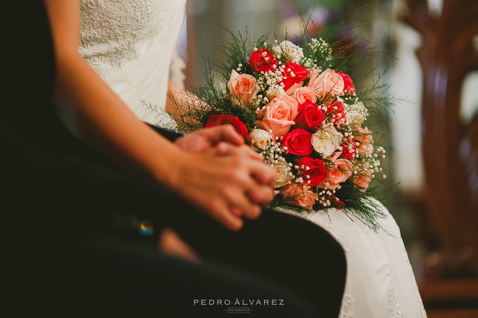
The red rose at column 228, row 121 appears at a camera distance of 23 in.
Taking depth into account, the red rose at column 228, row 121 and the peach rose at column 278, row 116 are 3 in apart.
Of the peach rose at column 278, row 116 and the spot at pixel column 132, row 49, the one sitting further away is the spot at pixel column 132, row 49.
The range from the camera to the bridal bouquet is 23 in.
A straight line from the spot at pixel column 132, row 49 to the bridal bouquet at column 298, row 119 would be 13 in long.
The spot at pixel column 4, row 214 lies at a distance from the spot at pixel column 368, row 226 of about 17 in.
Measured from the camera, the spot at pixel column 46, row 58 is 16 in away.
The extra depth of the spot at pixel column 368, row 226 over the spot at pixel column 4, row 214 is 10 in.
